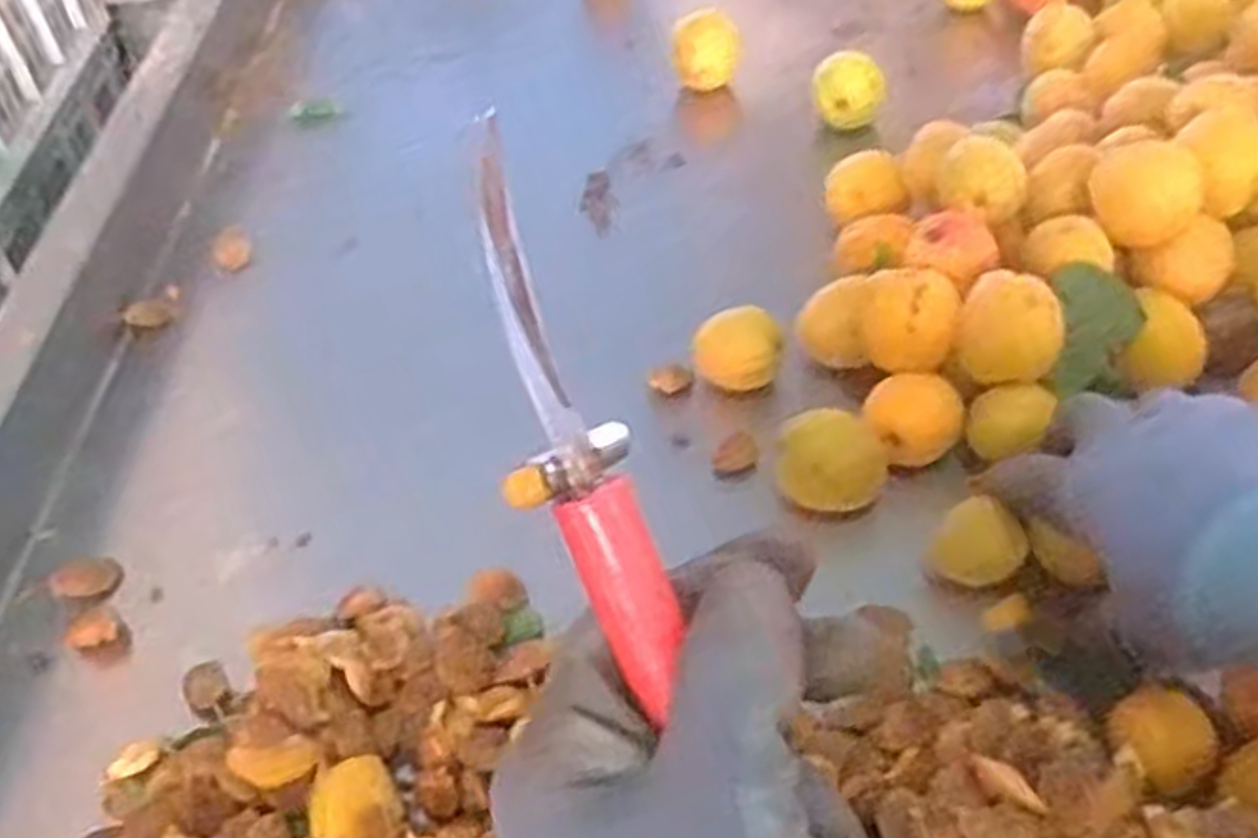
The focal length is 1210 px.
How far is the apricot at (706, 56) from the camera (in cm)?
72.5
